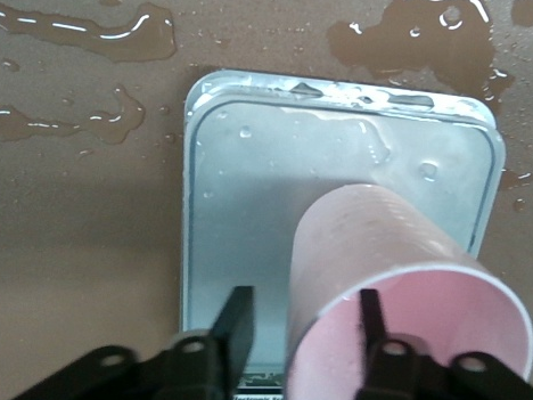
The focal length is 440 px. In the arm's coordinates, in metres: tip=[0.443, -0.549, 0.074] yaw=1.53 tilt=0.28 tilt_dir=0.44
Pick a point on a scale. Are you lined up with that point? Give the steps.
Scale: at (239, 193)
Where the gripper would land: (305, 329)
Error right in the picture: about -0.024 m
Error up in the picture: about 0.038 m
Picture right, in the arm's axes = (cos(yaw), sin(yaw)) = (cos(1.53), sin(1.53)) = (0.041, 0.999)
Picture up, in the arm's axes = (-sin(yaw), cos(yaw)) = (-0.999, 0.041)
Move = error right * picture right + error up * picture up = -0.024 * (0.041, 0.999) + 0.038 * (-0.999, 0.041) = (-0.039, -0.022) m
Goal = tip + move = (0.443, -0.549) + (-0.039, -0.022) = (0.404, -0.571) m
Distance to move = sqrt((-0.039)^2 + (-0.022)^2) = 0.045 m
Lined up (within 0.02 m)? 0.045 >= 0.02, so no
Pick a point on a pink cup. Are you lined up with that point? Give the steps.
Pink cup: at (363, 272)
Where the gripper would land: (305, 329)
Error right in the picture: about 0.015 m
Error up in the picture: about 0.045 m
Picture right, in the arm's axes = (cos(yaw), sin(yaw)) = (cos(1.53), sin(1.53)) = (0.041, 0.999)
Picture up, in the arm's axes = (-sin(yaw), cos(yaw)) = (-0.999, 0.041)
Move = error right * picture right + error up * picture up = 0.015 * (0.041, 0.999) + 0.045 * (-0.999, 0.041) = (-0.044, 0.017) m
Goal = tip + move = (0.443, -0.549) + (-0.044, 0.017) = (0.399, -0.532) m
Distance to move = sqrt((-0.044)^2 + 0.017^2) = 0.047 m
Lined up (within 0.02 m)? 0.047 >= 0.02, so no
